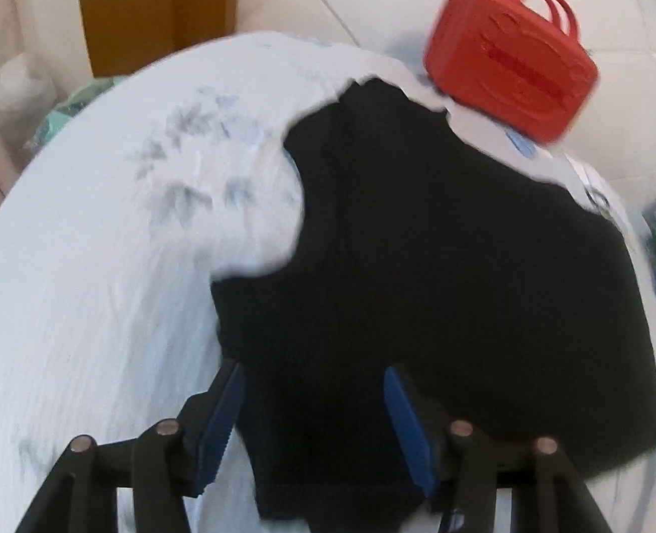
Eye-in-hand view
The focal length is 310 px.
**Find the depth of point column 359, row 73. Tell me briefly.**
42.9 cm or so.

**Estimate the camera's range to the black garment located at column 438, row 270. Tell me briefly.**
About 23.0 cm from the camera.

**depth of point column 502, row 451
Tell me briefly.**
Approximately 6.6 cm.

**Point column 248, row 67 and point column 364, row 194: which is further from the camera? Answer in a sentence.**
I think point column 248, row 67.

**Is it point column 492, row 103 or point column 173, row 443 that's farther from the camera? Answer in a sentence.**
Point column 492, row 103 is the farther one.

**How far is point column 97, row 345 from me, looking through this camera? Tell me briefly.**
16.1 cm.

